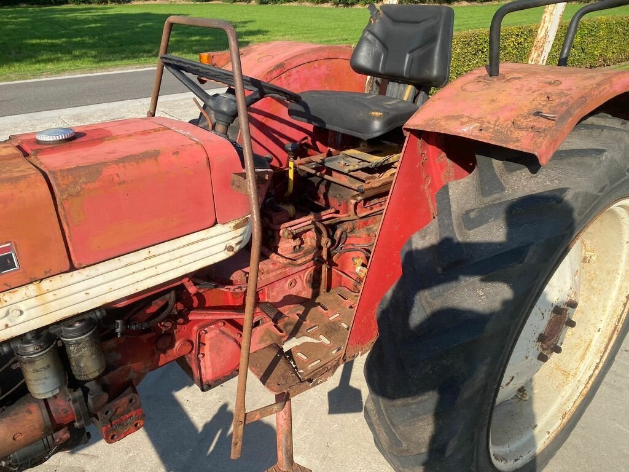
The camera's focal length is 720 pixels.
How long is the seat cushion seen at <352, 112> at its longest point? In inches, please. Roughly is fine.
~17 in
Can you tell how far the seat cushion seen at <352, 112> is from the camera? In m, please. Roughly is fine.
~2.55 m
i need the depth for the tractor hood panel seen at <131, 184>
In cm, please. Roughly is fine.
~180 cm
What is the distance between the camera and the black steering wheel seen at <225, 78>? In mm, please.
~2169 mm
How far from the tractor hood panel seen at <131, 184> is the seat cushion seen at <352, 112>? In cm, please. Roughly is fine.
~100 cm
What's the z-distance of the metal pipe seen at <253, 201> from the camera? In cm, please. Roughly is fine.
~182 cm
